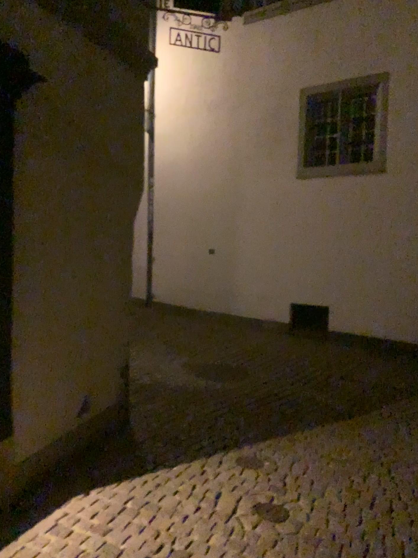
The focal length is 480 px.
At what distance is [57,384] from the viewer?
3.00 metres

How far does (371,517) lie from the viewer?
272 cm

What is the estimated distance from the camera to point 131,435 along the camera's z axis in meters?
3.58

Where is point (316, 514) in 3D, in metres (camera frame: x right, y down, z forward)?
(0.61, 1.33, 2.70)

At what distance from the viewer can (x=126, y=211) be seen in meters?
3.64

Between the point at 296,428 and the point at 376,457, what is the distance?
663 millimetres

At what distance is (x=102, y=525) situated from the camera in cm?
247

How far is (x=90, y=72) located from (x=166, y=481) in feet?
8.79

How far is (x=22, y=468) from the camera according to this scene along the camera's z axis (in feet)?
8.96

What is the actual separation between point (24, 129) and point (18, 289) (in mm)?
882

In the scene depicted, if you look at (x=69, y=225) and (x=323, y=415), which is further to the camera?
(x=323, y=415)

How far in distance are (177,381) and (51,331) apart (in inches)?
82.5

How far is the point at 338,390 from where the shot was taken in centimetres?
480

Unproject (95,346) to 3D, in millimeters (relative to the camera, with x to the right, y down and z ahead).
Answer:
(-812, 484, 3415)

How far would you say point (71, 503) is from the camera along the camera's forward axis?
8.66ft

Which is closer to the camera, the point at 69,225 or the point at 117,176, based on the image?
the point at 69,225

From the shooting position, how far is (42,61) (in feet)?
8.76

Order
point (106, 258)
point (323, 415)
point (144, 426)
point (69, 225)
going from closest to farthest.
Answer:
point (69, 225) < point (106, 258) < point (144, 426) < point (323, 415)

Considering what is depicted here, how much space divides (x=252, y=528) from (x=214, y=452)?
2.87ft

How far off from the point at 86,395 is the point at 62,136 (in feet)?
5.68

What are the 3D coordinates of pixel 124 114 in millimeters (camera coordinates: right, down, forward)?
(-634, -1230, 3542)

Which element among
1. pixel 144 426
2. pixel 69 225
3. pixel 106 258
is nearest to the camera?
pixel 69 225
